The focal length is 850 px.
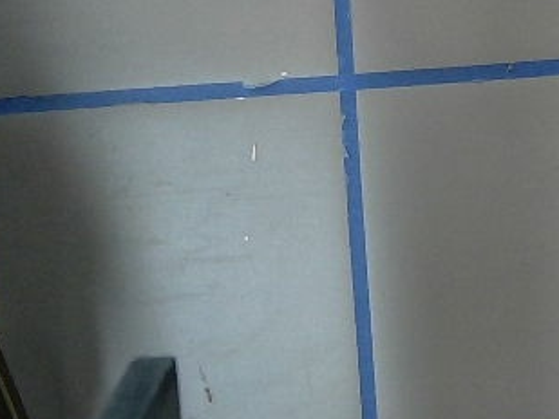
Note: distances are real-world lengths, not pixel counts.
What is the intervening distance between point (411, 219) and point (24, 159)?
237 mm

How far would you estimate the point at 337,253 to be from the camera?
1.714ft

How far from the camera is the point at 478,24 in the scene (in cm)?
48.9

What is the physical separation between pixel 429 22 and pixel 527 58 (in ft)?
0.204

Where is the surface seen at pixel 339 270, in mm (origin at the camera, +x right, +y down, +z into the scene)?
(37, 37, 524)

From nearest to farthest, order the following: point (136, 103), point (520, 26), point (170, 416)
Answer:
point (170, 416) → point (520, 26) → point (136, 103)

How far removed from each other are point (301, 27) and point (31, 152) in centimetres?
18.0

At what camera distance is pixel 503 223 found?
509mm

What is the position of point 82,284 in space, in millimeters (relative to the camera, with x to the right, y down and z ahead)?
(-120, 46, 541)

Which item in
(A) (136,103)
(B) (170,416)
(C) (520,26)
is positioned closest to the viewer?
(B) (170,416)

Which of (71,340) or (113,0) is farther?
(71,340)

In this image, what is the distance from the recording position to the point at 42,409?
55.8 centimetres

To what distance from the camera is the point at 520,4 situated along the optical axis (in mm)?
484

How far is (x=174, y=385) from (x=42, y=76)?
0.410 meters

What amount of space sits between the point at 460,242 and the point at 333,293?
0.084m

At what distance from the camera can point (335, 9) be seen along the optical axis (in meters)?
0.496

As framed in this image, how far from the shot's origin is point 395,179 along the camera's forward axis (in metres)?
0.511

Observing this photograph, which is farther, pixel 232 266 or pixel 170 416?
pixel 232 266

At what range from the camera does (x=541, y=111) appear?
494mm

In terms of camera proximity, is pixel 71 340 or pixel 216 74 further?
pixel 71 340

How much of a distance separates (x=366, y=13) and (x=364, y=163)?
9.0cm

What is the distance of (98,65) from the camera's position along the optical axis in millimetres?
516

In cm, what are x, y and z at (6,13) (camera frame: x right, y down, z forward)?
(-16.1, -11.6, 51.6)
